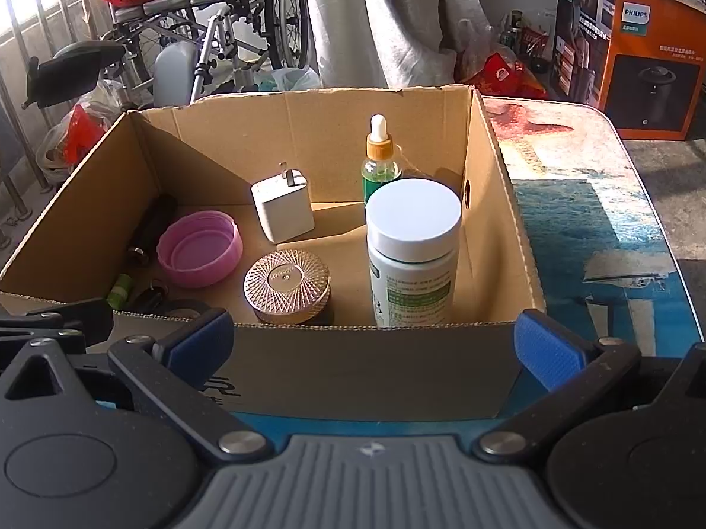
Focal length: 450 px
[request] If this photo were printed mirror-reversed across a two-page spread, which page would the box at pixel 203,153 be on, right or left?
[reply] right
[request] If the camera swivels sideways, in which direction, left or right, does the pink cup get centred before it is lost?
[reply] left
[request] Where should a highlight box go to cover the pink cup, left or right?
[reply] left
